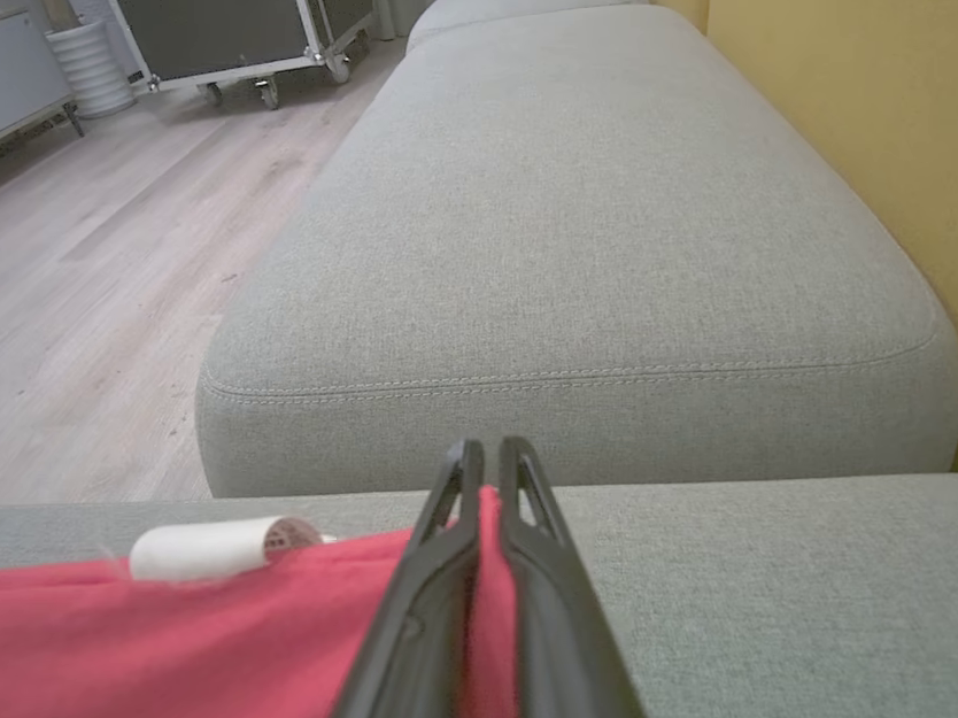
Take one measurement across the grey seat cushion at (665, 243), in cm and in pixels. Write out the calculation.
True size ≈ 49.7 cm
Endpoints: (266, 256), (889, 236)
Size in the image = √((889 - 266)² + (256 - 236)²) = 623 px
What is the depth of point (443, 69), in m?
0.831
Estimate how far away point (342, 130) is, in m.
1.894
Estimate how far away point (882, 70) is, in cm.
47.1
